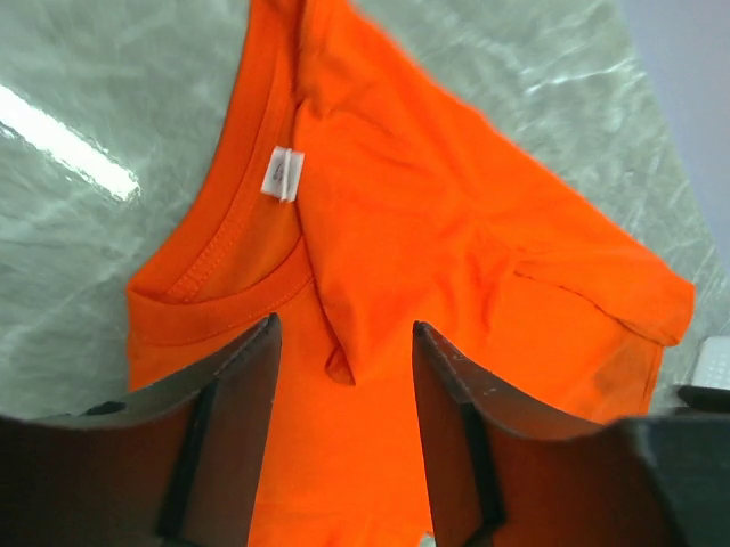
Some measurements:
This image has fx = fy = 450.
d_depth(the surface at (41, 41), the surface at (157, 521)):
4.6 inches
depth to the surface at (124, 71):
8.0 inches
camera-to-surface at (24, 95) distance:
7.2 inches
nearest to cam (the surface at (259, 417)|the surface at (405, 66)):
The surface at (259, 417)
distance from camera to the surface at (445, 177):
12.2 inches
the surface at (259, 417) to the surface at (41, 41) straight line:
7.2 inches
